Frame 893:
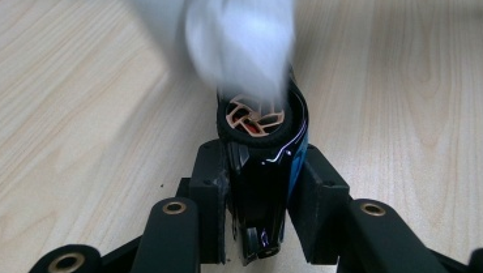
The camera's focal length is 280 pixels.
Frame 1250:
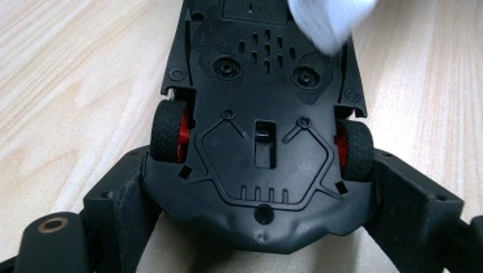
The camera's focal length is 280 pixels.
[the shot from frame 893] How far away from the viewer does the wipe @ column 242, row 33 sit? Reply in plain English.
Roughly 7.2 centimeters from the viewpoint.
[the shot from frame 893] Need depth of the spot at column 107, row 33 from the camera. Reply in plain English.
20.8 centimeters.
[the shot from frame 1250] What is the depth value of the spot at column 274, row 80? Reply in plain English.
It's roughly 8.5 centimeters from the lens.
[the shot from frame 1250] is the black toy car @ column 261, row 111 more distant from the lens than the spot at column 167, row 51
nope
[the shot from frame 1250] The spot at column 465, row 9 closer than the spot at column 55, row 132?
nope
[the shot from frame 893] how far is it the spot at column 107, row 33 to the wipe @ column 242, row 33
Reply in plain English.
Around 17.6 centimeters, point to point.
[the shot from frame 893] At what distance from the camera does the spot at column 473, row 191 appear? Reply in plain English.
It's 14.0 centimeters away.
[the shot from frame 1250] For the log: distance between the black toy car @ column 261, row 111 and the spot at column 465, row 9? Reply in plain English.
Estimated: 16.3 centimeters.
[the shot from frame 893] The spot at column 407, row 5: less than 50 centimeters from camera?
yep
